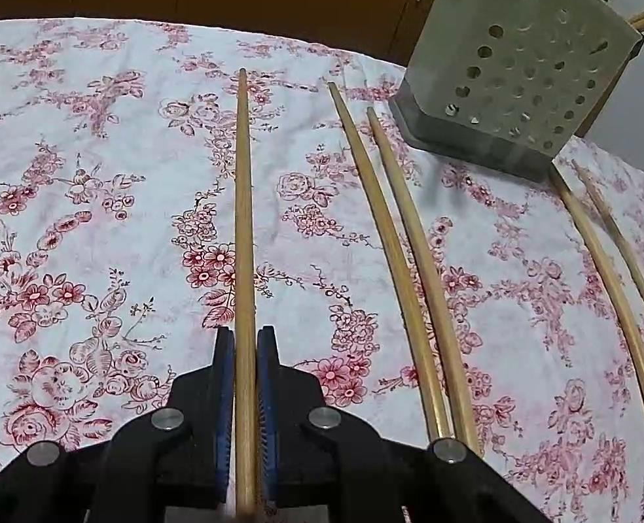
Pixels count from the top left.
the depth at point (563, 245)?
About 23.6 cm

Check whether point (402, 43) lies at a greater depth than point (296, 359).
Yes

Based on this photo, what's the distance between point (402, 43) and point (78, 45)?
About 131.5 cm

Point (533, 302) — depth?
About 19.1 cm

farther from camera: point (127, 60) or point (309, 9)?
Point (309, 9)

